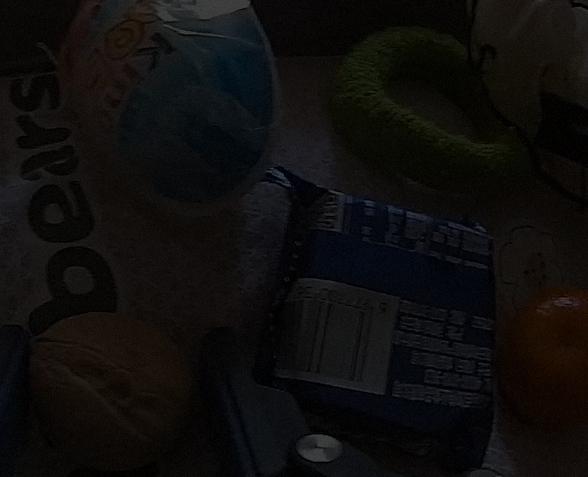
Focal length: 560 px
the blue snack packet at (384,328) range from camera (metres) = 0.12
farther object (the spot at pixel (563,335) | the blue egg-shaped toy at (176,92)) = spot at pixel (563,335)
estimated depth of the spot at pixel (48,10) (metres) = 0.15
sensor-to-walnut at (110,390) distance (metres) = 0.10
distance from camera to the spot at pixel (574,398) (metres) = 0.13
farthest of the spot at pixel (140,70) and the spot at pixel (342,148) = spot at pixel (342,148)
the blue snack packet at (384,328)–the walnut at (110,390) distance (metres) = 0.06
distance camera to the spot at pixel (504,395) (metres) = 0.15
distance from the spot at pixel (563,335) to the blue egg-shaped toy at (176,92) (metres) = 0.12
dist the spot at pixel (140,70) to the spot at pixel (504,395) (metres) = 0.13
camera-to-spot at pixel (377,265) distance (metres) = 0.13
